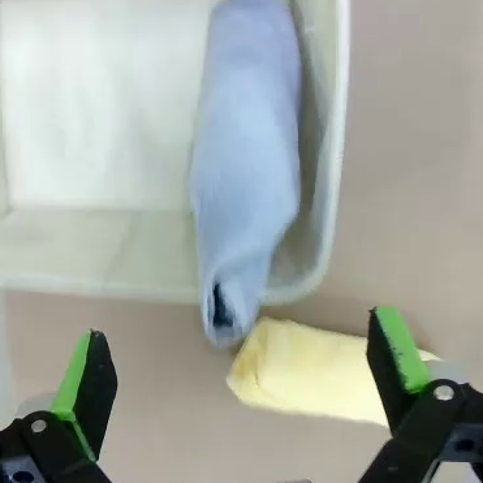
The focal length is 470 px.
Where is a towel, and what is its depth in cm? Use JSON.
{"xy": [246, 159], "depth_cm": 27.1}
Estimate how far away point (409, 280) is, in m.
0.425
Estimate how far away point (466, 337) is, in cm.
43.7
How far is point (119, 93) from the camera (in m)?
0.396
